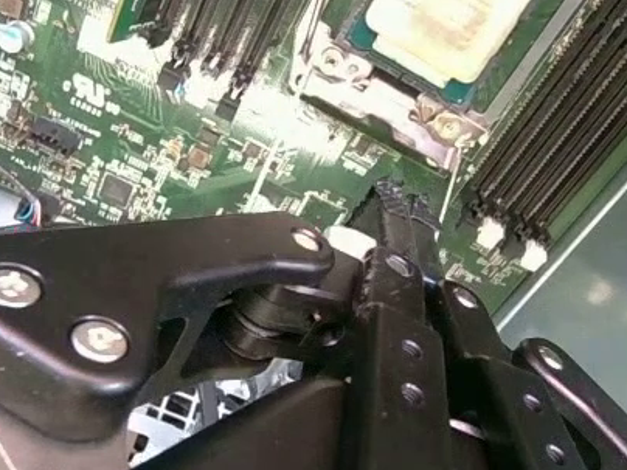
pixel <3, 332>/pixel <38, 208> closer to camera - Pixel <3, 332>.
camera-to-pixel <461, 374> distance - 4.0 inches.
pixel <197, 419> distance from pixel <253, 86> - 4.7 inches.
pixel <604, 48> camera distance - 7.9 inches.
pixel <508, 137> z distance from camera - 8.5 inches.
